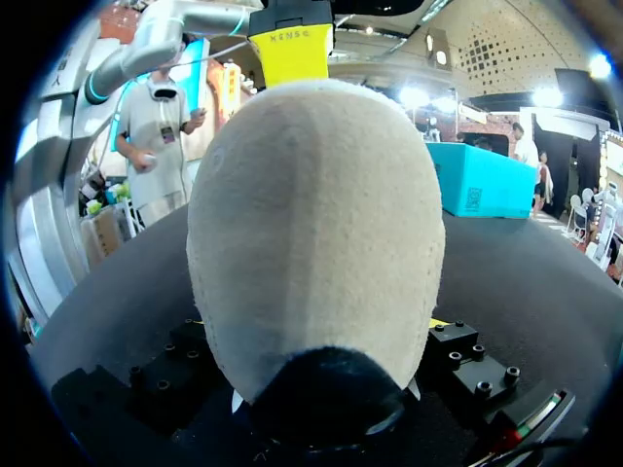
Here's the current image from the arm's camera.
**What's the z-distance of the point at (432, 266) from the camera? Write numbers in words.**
Five centimetres

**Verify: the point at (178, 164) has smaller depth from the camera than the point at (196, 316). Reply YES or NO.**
NO

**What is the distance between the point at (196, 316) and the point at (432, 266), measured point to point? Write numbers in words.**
Sixteen centimetres

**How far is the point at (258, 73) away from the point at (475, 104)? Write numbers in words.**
Six hundred centimetres

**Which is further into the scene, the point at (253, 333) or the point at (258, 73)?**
The point at (258, 73)

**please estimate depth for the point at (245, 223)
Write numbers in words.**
Four centimetres

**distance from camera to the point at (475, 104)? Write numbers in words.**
Three hundred twenty-seven centimetres

